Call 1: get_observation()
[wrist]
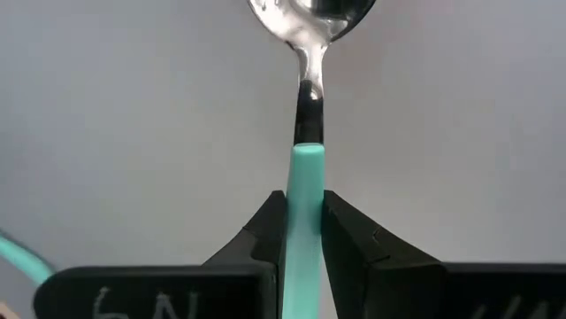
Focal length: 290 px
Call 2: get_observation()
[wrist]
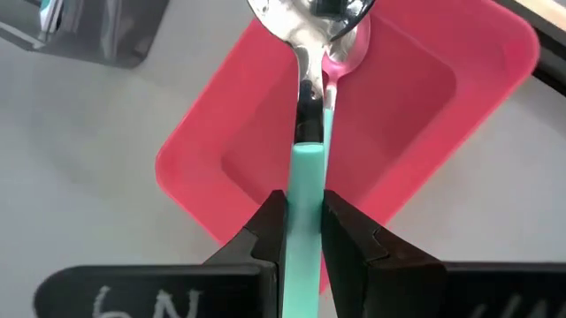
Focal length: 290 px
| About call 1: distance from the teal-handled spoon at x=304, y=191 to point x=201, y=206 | 0.185 metres |
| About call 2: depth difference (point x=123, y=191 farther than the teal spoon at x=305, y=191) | 0.175 metres |
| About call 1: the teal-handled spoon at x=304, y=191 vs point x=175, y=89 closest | the teal-handled spoon at x=304, y=191 |
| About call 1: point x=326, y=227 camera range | 0.092 metres |
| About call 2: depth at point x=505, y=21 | 0.133 metres |
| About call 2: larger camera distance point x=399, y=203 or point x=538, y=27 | point x=538, y=27 |
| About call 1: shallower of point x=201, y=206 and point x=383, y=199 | point x=383, y=199 |
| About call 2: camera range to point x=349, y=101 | 0.215 metres |
